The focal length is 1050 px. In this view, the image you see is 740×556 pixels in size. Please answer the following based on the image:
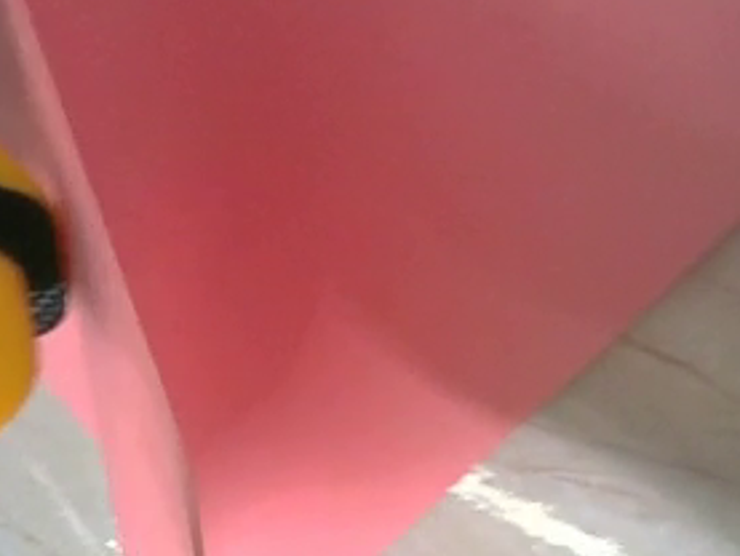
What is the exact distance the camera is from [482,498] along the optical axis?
0.384ft

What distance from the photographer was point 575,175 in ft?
0.31

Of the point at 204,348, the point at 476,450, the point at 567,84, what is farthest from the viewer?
the point at 204,348

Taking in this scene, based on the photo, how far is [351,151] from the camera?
107mm

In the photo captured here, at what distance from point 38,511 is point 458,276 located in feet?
0.37

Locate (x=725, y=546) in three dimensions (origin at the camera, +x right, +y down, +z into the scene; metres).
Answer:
(0.031, 0.024, 0.102)

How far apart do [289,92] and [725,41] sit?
4.3 centimetres

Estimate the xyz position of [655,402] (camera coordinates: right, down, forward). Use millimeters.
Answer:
(25, 11, 99)

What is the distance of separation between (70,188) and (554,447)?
71 mm

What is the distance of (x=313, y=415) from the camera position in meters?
0.13

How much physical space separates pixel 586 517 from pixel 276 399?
40 millimetres

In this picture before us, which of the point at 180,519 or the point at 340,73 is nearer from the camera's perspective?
the point at 340,73

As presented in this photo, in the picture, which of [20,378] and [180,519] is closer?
[20,378]

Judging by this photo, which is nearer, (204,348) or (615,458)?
(615,458)

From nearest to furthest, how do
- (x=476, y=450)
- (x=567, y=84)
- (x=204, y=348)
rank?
(x=567, y=84) < (x=476, y=450) < (x=204, y=348)

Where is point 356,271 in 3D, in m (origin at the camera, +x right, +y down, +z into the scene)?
(-0.002, -0.001, 0.114)

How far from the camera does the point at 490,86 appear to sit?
3.73 inches

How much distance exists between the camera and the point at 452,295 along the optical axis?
0.11m

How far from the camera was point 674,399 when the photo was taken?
98mm

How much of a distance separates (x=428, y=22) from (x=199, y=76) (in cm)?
3.1

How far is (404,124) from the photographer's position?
0.333ft

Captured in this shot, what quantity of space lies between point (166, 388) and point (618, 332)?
6.8 cm

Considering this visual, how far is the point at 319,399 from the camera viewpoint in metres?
0.13
